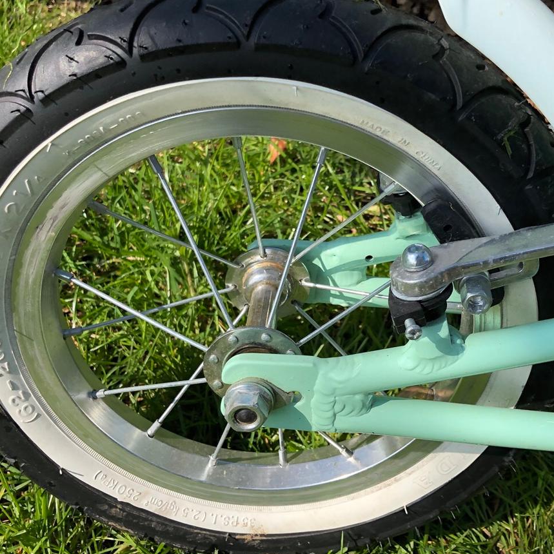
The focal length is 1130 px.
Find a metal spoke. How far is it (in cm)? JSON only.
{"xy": [295, 239], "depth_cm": 55.5}
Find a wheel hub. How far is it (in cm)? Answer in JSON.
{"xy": [258, 306], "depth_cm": 56.5}
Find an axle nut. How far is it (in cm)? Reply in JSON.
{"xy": [247, 405], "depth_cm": 52.3}
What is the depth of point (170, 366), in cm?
67.6
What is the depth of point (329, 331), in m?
0.702
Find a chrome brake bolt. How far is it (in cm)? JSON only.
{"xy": [475, 293], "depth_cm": 48.5}
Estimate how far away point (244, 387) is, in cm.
52.7
